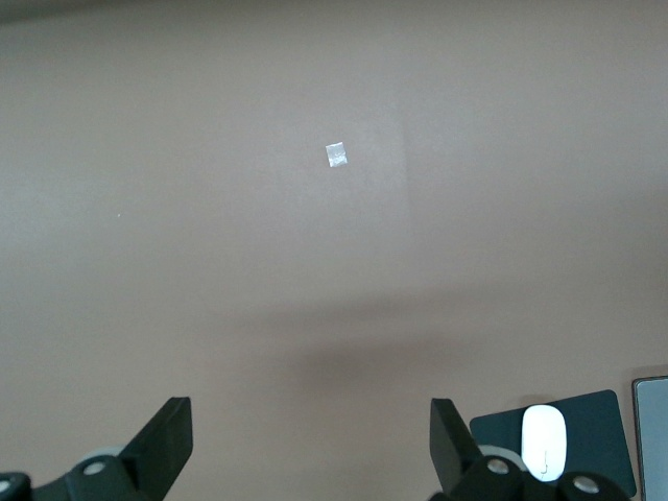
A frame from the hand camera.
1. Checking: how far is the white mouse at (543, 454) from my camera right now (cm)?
55.3 cm
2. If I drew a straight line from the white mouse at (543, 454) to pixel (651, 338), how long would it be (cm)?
21.7 cm
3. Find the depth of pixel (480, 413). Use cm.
57.4 cm
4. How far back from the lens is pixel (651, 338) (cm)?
54.9 cm
